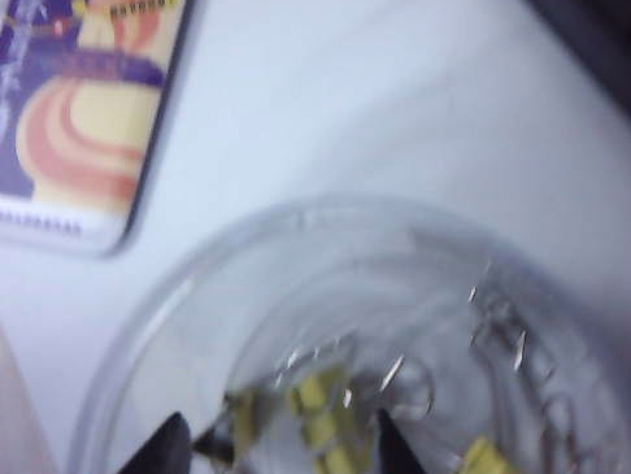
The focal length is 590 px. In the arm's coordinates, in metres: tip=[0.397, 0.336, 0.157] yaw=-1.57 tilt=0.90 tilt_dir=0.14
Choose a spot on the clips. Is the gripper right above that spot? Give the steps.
Clips: pixel (330, 431)
Where the gripper would land: (346, 412)
Gap right in the image ≈ -0.004 m
Gap up in the image ≈ -0.004 m
Image right, in the arm's axes = (cos(yaw), sin(yaw)) = (cos(-1.57), sin(-1.57)) = (0.001, -1.000)
Image up, in the arm's axes = (-sin(yaw), cos(yaw)) = (1.000, 0.001)
Move = gap right × image right + gap up × image up = -0.004 × (0.001, -1.000) + (-0.004) × (1.000, 0.001) = (-0.004, 0.004) m
New position = tip + move = (0.397, 0.336) + (-0.004, 0.004) = (0.393, 0.340) m
Length of the move = √((-0.004)² + 0.004²) = 0.006 m
Lined up (within 0.02 m)? 0.006 < 0.02, so yes
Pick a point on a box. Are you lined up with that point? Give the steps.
Box: pixel (178, 295)
Where the gripper would land: (346, 412)
Gap right in the image ≈ -0.054 m
Gap up in the image ≈ 0.032 m
Image right, in the arm's axes = (cos(yaw), sin(yaw)) = (cos(-1.57), sin(-1.57)) = (0.001, -1.000)
Image up, in the arm's axes = (-sin(yaw), cos(yaw)) = (1.000, 0.001)
Move = gap right × image right + gap up × image up = -0.054 × (0.001, -1.000) + 0.032 × (1.000, 0.001) = (0.032, 0.054) m
New position = tip + move = (0.397, 0.336) + (0.032, 0.054) = (0.429, 0.390) m
Length of the move = √(0.032² + 0.054²) = 0.063 m
Lined up (within 0.02 m)? 0.063 ≥ 0.02, so no
